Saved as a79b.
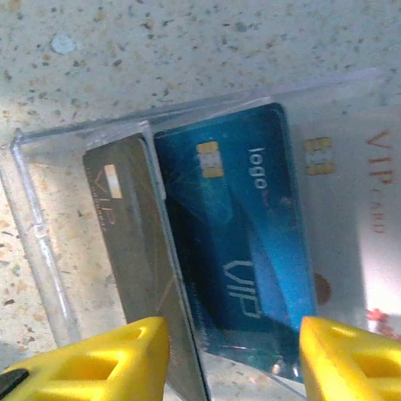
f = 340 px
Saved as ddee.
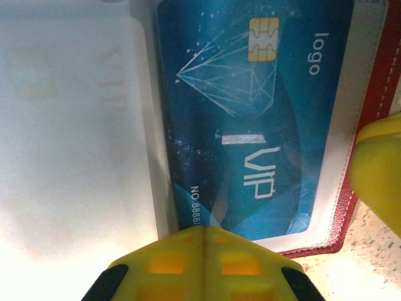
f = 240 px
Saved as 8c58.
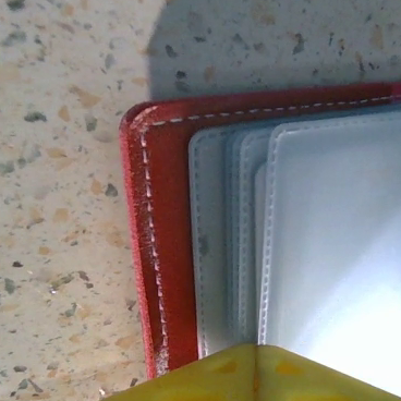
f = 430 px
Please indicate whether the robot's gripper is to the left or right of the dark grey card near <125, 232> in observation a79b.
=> Right
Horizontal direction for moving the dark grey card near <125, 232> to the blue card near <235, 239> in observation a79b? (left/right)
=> Right
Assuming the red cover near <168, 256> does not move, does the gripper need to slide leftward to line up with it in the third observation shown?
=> Yep
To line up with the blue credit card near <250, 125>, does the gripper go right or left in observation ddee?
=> Right
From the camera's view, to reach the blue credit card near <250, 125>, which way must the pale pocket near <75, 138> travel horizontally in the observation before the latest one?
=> Right
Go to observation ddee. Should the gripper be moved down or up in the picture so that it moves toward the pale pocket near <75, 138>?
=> Up
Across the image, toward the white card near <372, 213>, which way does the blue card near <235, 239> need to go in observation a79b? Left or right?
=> Right
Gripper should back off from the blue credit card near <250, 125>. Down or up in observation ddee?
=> Down
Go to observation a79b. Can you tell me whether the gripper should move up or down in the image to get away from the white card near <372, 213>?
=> Down
